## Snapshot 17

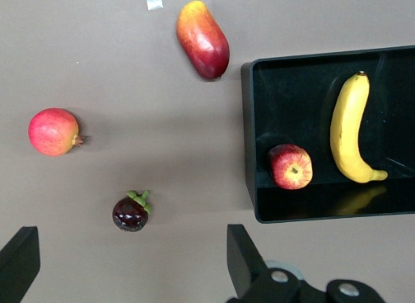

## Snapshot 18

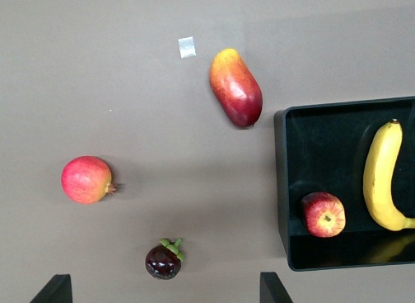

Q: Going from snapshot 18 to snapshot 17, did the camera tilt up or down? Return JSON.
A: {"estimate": "down"}
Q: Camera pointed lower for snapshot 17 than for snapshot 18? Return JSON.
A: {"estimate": "yes"}
